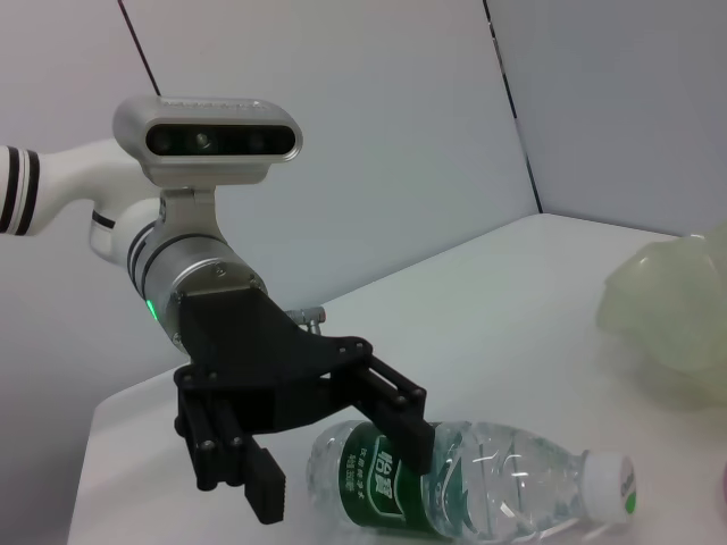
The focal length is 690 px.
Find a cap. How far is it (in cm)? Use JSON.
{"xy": [607, 479], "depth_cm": 32.0}
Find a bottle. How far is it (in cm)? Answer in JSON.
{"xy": [501, 485], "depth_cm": 34.4}
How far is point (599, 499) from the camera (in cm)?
32.1
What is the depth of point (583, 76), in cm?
71.6
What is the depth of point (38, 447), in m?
0.800
